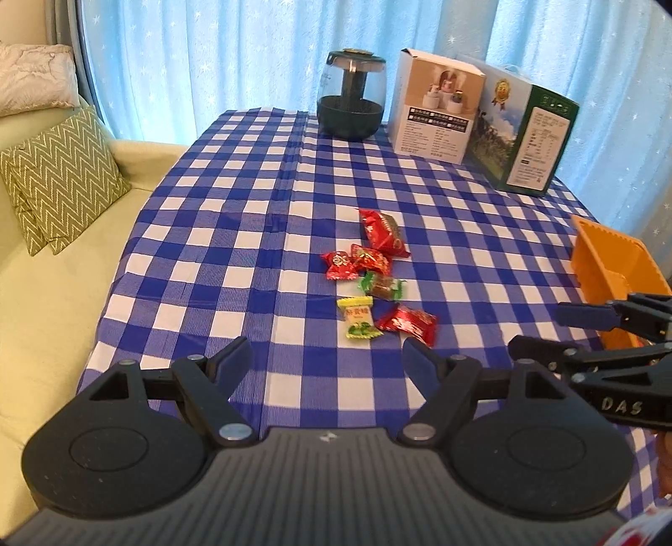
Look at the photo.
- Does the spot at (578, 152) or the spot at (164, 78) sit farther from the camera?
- the spot at (164, 78)
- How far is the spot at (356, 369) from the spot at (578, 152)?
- 92.1 cm
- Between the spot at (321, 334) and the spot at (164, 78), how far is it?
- 105.2 cm
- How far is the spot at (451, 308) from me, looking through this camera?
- 29.6 cm
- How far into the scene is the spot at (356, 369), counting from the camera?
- 24.4 cm
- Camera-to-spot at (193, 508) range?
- 3.7 cm
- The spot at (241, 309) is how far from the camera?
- 27.3 cm
